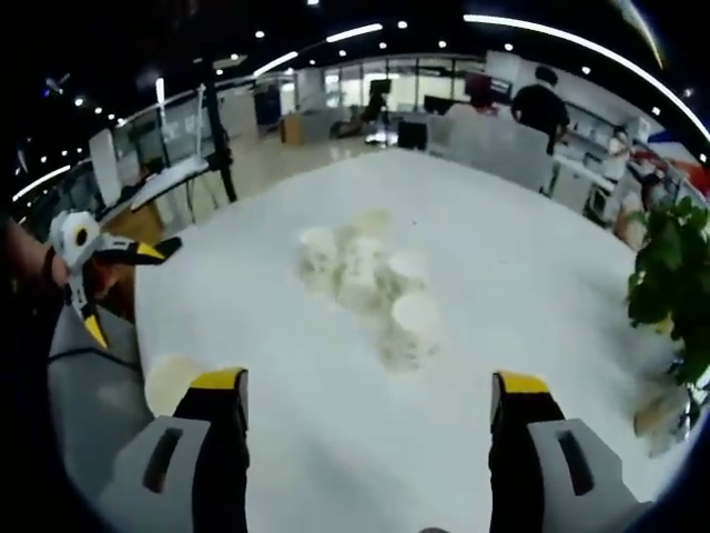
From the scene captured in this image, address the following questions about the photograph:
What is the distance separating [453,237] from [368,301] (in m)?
0.257

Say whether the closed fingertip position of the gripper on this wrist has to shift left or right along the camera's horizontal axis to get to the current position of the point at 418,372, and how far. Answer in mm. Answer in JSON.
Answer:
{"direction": "right", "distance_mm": 49}

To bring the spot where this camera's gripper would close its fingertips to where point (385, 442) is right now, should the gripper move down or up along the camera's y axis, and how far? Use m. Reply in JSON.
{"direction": "down", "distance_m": 0.119}

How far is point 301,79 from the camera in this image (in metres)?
3.897

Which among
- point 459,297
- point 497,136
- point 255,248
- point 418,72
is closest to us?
point 459,297

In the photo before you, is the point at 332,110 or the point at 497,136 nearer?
the point at 497,136

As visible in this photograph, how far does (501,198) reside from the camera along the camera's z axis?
0.644 metres

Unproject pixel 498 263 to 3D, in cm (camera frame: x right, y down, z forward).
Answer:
(25.0, -1.3, 39.9)

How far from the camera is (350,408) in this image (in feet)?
0.729

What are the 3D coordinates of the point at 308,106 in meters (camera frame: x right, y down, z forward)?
(-1.330, -3.772, 4.332)

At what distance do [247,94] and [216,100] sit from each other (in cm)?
520.7

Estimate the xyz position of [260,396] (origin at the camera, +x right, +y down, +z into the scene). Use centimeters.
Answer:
(-12.4, 14.7, 22.5)

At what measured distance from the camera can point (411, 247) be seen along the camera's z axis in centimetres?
43.5

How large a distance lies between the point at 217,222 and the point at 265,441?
21.93 inches

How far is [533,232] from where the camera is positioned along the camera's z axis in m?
0.493

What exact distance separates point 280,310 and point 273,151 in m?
5.039

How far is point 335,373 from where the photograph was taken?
10.01 inches

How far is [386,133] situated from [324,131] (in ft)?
4.489

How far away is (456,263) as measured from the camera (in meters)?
0.400

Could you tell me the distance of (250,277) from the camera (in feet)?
1.238

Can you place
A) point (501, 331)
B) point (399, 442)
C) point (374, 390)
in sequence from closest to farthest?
point (399, 442), point (374, 390), point (501, 331)

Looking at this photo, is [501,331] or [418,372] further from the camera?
[501,331]

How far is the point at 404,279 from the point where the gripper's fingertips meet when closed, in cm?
14.2

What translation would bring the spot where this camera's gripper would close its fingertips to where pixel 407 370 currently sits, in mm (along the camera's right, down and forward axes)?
(36, 61, 128)

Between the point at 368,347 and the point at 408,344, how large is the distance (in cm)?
8.2

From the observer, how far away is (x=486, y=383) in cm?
23.4

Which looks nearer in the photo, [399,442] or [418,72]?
[399,442]
